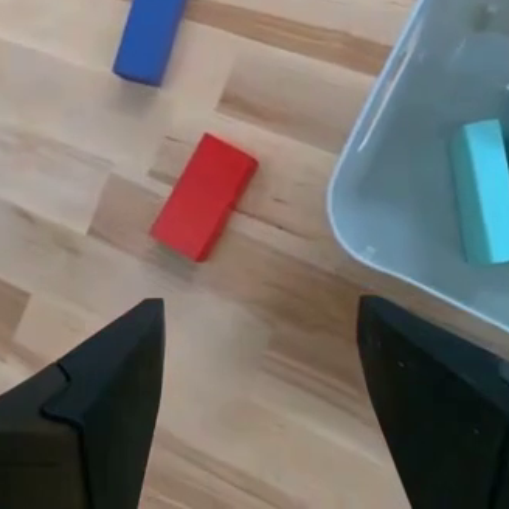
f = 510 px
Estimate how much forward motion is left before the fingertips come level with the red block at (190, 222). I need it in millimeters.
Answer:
148 millimeters more.
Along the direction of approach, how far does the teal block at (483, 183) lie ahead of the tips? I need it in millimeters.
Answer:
The teal block at (483, 183) is 110 millimeters ahead.
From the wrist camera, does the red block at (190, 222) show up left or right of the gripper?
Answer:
Easy: left.
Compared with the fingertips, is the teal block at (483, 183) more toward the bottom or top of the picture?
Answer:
The teal block at (483, 183) is closer to the top edge than the fingertips.
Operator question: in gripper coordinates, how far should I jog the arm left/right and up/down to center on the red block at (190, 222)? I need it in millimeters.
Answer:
It's 26 millimeters left and 31 millimeters down in the gripper's frame.
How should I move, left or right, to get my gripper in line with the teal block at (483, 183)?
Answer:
Confirmed: right.
